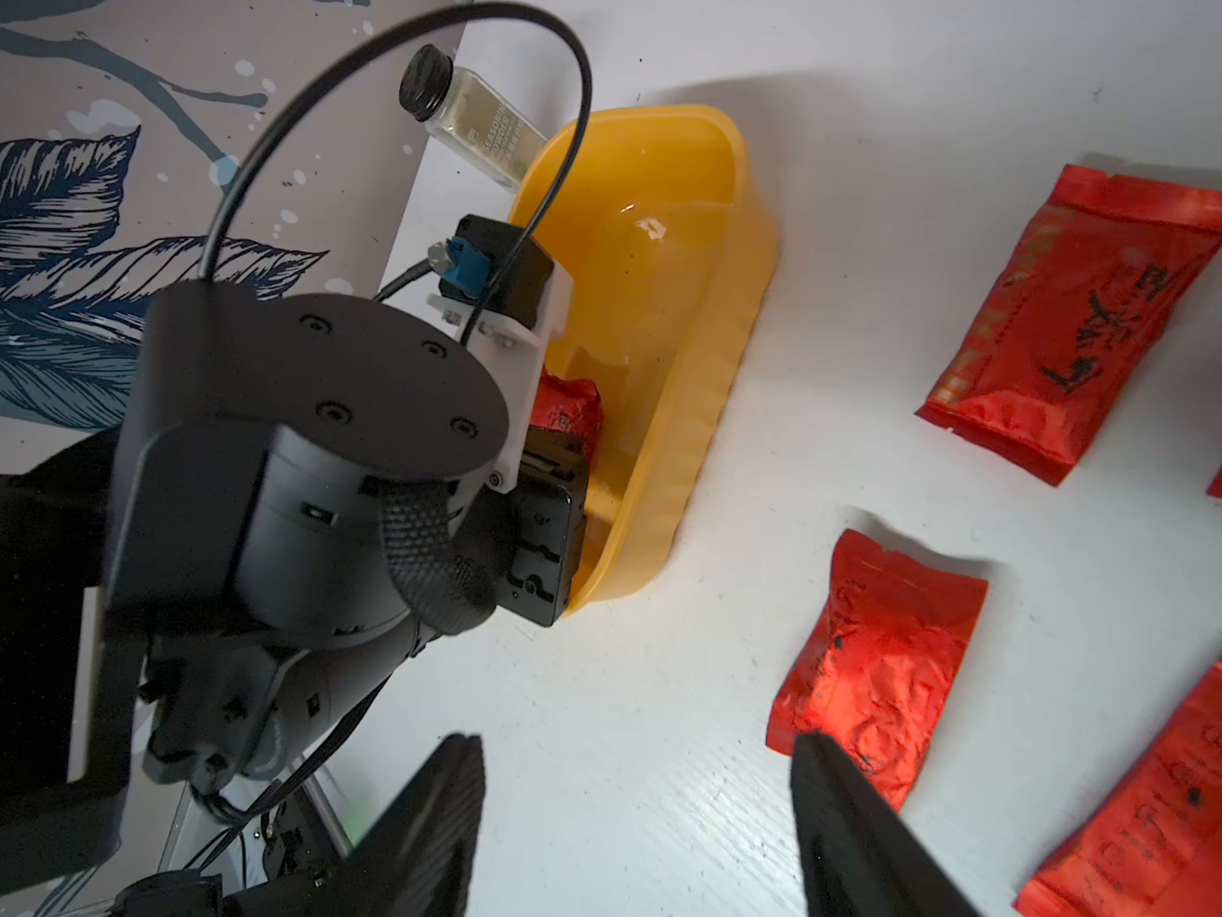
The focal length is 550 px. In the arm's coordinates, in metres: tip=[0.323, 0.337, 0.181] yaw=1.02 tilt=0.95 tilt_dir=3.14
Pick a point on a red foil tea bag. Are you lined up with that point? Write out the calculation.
Red foil tea bag: at (1114, 250)
Going straight down, the gripper lands at: (863, 692)
Gap right in the picture ≈ 0.101 m
Gap up in the picture ≈ 0.142 m
Picture right, in the arm's axes = (cos(yaw), sin(yaw)) = (cos(1.02), sin(1.02)) = (0.523, 0.852)
Picture up, in the arm's axes = (-sin(yaw), cos(yaw)) = (-0.852, 0.523)
Move = gap right * picture right + gap up * picture up = 0.101 * (0.523, 0.852) + 0.142 * (-0.852, 0.523) = (-0.068, 0.160) m
New position = tip + move = (0.323, 0.337) + (-0.068, 0.160) = (0.255, 0.497) m
Distance to move = sqrt((-0.068)^2 + 0.160^2) = 0.174 m
Lined up (within 0.02 m)? 0.174 >= 0.02, so no
